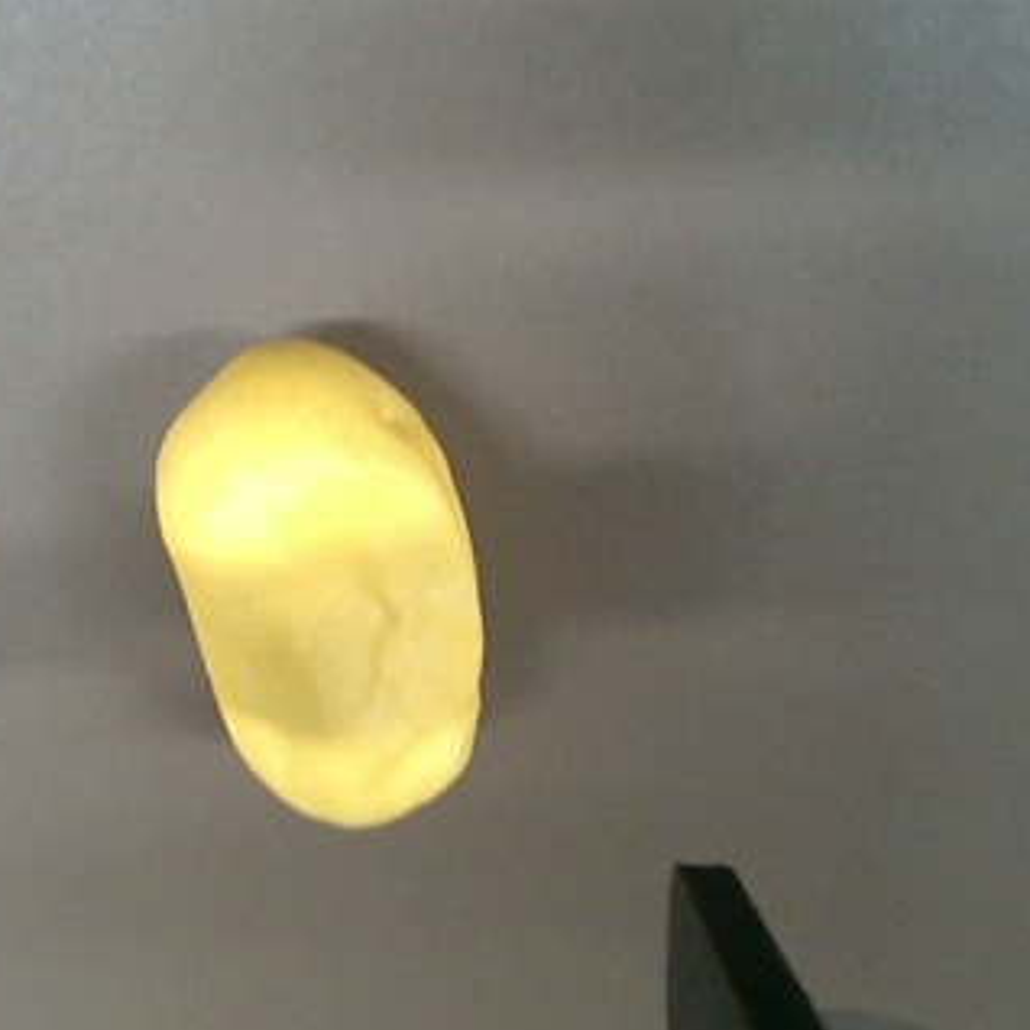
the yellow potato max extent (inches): 3
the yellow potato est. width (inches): 2
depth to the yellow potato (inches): 8
